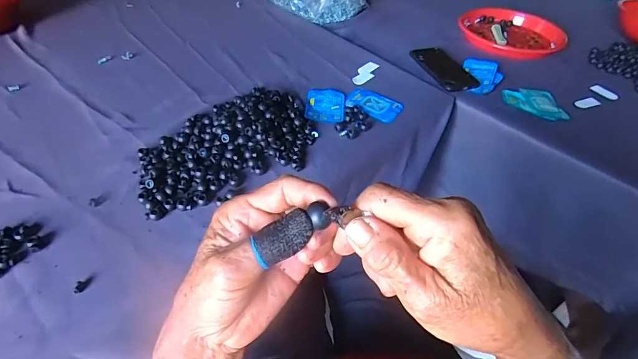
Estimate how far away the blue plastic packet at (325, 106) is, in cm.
65.3
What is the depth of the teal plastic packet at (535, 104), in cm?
71.2
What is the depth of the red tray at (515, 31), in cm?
91.1
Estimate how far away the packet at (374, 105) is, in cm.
66.8
